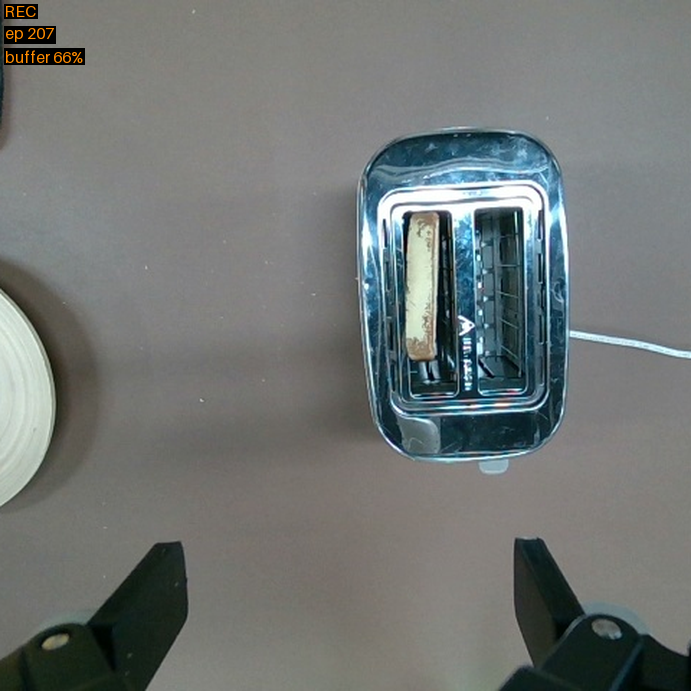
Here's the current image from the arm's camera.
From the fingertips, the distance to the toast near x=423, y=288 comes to 0.236 metres.
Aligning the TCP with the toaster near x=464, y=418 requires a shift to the right.
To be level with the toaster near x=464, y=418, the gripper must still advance 0.255 metres.
